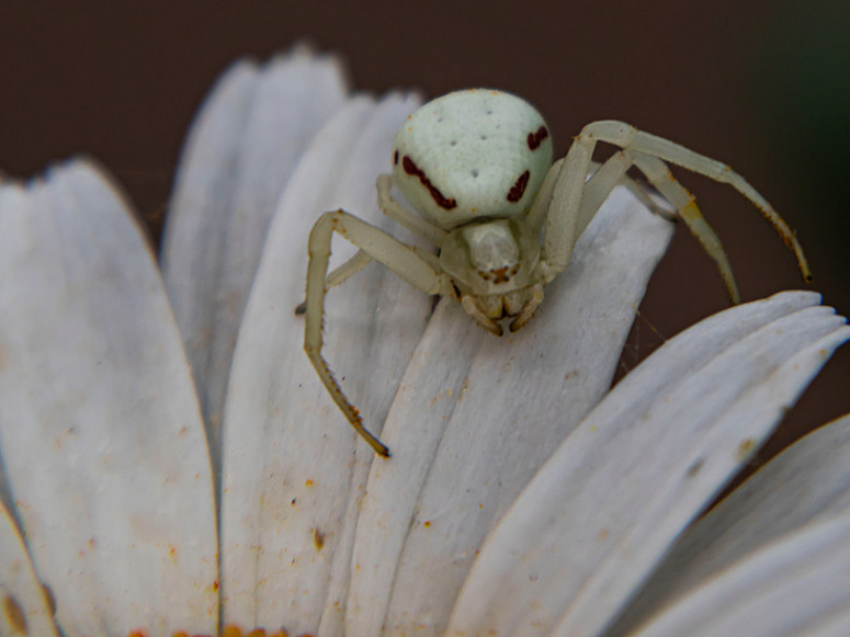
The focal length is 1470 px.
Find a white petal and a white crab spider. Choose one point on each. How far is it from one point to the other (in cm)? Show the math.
White petal: pixel (237, 203), depth: about 5.9 cm
White crab spider: pixel (502, 214), depth: about 5.3 cm
Gap across the image: about 1.1 cm
Depth gap = 5.9 - 5.3 = 0.6 cm
Straight-line distance = sqrt(gap across the image^2 + depth gap^2) = sqrt(1.1^2 + 0.6^2) = 1.3 cm
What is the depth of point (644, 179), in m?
0.056
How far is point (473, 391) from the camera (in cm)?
5.1
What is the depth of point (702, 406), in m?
0.045
